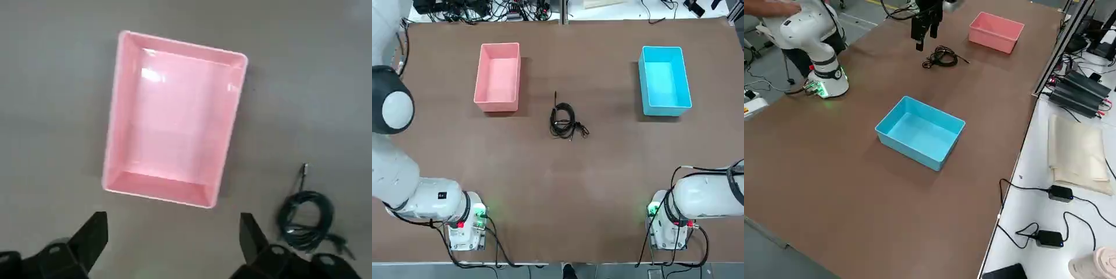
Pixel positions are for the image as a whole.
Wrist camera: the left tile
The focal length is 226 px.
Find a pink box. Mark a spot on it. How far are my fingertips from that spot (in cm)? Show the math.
Where the fingertips would meet: at (175, 215), depth: about 15.6 cm
Pink box: at (174, 116), depth: about 53.1 cm
Ahead = object depth - fingertip depth = 53.1 - 15.6 = 37.5 cm
Right of the fingertips: about -2.1 cm
Down from the fingertips: about -11.2 cm
Straight-line distance = sqrt(ahead^2 + right^2 + down^2) = sqrt(37.5^2 + (-2.1)^2 + (-11.2)^2) = 39.2 cm
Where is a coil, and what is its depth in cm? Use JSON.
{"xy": [307, 214], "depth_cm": 58.5}
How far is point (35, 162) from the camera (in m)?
0.558
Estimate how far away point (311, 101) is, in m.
0.518
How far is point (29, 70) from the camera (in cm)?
51.0
